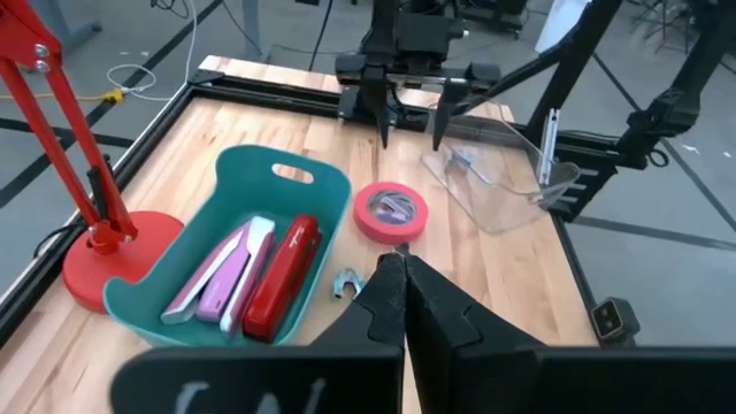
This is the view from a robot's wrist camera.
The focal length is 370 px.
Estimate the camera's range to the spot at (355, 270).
53.5cm
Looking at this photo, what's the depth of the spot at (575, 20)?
333.4cm
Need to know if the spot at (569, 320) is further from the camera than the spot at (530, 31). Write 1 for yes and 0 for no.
0
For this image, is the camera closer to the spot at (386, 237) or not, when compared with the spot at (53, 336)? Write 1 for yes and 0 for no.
0
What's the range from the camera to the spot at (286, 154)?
50.7cm
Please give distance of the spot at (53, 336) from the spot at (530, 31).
461.1cm
